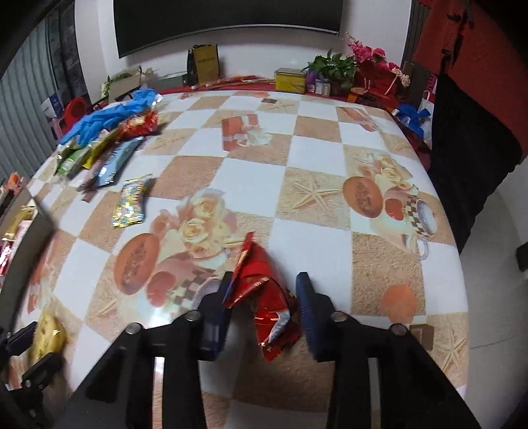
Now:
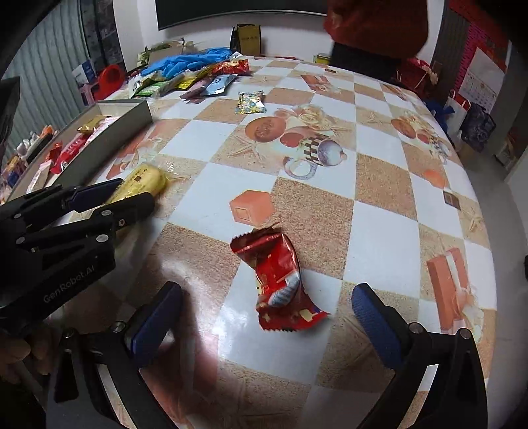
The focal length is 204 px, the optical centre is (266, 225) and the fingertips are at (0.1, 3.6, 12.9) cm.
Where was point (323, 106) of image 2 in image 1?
[228, 188]
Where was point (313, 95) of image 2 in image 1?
[220, 164]
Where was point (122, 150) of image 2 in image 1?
[34, 274]
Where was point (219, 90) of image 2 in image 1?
[109, 177]
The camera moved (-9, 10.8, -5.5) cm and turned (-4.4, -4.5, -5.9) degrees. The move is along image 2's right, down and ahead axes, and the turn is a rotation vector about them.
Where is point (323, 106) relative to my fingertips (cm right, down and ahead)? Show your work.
In image 1: (228, 188)
Lens distortion: too large to triangulate
Estimated depth ≈ 22.8 cm
Right of the camera ≈ 7.6 cm
Down from the camera ≈ -15.7 cm
From the fingertips = (right, down, depth) − fingertips = (7.6, -15.7, 22.8) − (0.1, 3.6, 12.9) = (7.5, -19.3, 9.9) cm
If I closed now, would that point be between the fingertips? no
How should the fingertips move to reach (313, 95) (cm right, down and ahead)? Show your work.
In image 1: (220, 164)
Lens distortion: too large to triangulate
Estimated depth ≈ 24.7 cm
Right of the camera ≈ 6.8 cm
Down from the camera ≈ -18.8 cm
From the fingertips = (right, down, depth) − fingertips = (6.8, -18.8, 24.7) − (0.1, 3.6, 12.9) = (6.7, -22.4, 11.8) cm
If I closed now, would that point be between the fingertips? no
